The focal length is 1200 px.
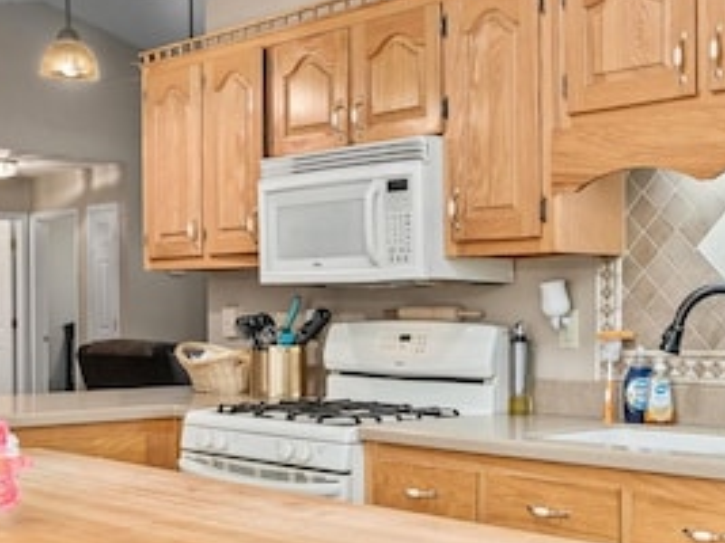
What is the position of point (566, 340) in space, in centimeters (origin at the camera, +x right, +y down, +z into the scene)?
(59, 20, 343)

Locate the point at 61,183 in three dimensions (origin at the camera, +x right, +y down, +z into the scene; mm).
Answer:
(-2469, -728, 10177)

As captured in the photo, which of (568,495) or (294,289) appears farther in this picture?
(294,289)

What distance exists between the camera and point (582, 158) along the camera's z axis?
3.02 m

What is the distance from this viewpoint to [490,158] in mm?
3288

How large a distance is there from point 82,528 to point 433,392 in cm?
203

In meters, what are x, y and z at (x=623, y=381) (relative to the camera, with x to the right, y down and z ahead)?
(0.72, 0.30, 3.25)

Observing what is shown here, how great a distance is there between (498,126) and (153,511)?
175 centimetres

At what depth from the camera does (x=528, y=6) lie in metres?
3.15

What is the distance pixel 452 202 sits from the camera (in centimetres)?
343

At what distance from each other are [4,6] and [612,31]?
265 inches

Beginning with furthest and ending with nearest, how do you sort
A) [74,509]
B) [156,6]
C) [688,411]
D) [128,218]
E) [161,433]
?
[128,218] > [156,6] > [161,433] > [688,411] > [74,509]

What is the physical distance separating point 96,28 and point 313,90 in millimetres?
5653

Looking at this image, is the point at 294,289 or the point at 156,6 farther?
the point at 156,6

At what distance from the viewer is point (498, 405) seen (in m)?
3.51

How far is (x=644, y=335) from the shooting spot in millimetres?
3205

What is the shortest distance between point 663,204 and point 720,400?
1.79ft

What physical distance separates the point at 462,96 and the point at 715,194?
30.4 inches

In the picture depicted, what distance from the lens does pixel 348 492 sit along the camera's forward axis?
3.14 meters

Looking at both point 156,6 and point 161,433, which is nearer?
point 161,433

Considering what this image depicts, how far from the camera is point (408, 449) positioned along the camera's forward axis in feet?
9.96

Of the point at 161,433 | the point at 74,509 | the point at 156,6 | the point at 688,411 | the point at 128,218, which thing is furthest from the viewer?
the point at 128,218

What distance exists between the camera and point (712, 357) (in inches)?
120
